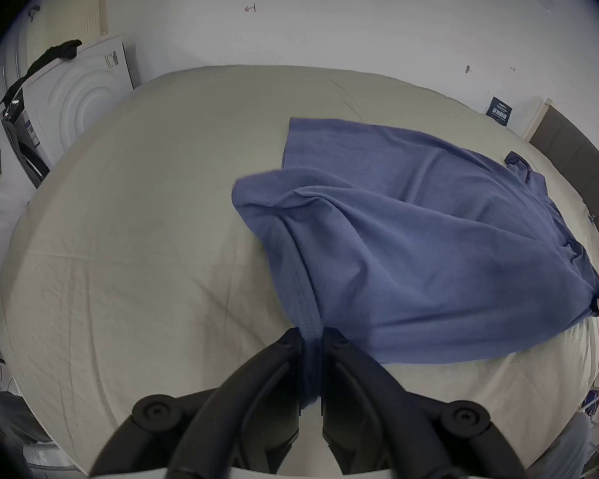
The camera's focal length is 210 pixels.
> Estimate the camera's range to pixel (453, 105). (Unit: inches) Number only.
21.2
> I'm trying to figure out if pixel (458, 125) or pixel (402, 188) is closer to the camera. Which?
pixel (402, 188)
> Find the distance between pixel (402, 188) and pixel (408, 358). (Unit: inches) Number only.
7.1
> whether pixel (329, 109) is farther from the viewer than pixel (408, 358)
Yes
> How far is pixel (448, 169) from me, looking through this camera? (Unit: inches) Number only.
9.6
> Depth reading at pixel (448, 303)? (Unit: inches) Number only.
6.0
